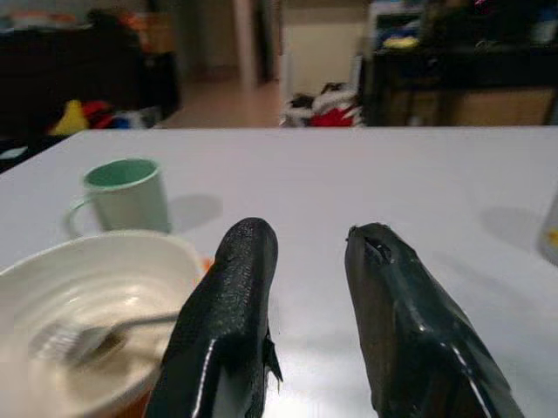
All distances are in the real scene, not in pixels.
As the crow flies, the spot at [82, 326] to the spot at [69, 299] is 3 cm.
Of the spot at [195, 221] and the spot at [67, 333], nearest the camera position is the spot at [67, 333].
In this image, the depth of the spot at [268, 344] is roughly 7 cm.
